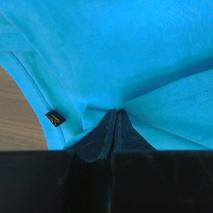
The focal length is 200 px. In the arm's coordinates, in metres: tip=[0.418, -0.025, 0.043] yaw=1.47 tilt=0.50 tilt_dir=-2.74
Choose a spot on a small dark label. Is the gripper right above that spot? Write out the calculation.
Small dark label: pixel (55, 118)
Going straight down, the gripper lands at: (123, 103)
Gap right in the picture ~ -0.066 m
Gap up in the picture ~ -0.025 m
Picture right, in the arm's axes = (cos(yaw), sin(yaw)) = (cos(1.47), sin(1.47)) = (0.101, 0.995)
Picture up, in the arm's axes = (-sin(yaw), cos(yaw)) = (-0.995, 0.101)
Move = gap right * picture right + gap up * picture up = -0.066 * (0.101, 0.995) + (-0.025) * (-0.995, 0.101) = (0.018, -0.068) m
Target = tip + move = (0.418, -0.025) + (0.018, -0.068) = (0.436, -0.093) m
Length of the move = sqrt(0.018**2 + (-0.068)**2) = 0.070 m
Lined up (within 0.02 m)? 0.070 >= 0.02, so no
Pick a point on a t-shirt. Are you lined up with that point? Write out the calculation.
T-shirt: pixel (165, 58)
Going straight down, the gripper lands at: (123, 103)
Gap right in the picture ~ 0.030 m
Gap up in the picture ~ 0.040 m
Picture right, in the arm's axes = (cos(yaw), sin(yaw)) = (cos(1.47), sin(1.47)) = (0.101, 0.995)
Picture up, in the arm's axes = (-sin(yaw), cos(yaw)) = (-0.995, 0.101)
Move = gap right * picture right + gap up * picture up = 0.030 * (0.101, 0.995) + 0.040 * (-0.995, 0.101) = (-0.037, 0.034) m
Target = tip + move = (0.418, -0.025) + (-0.037, 0.034) = (0.381, 0.009) m
Length of the move = sqrt((-0.037)**2 + 0.034**2) = 0.050 m
Lined up (within 0.02 m)? 0.050 >= 0.02, so no
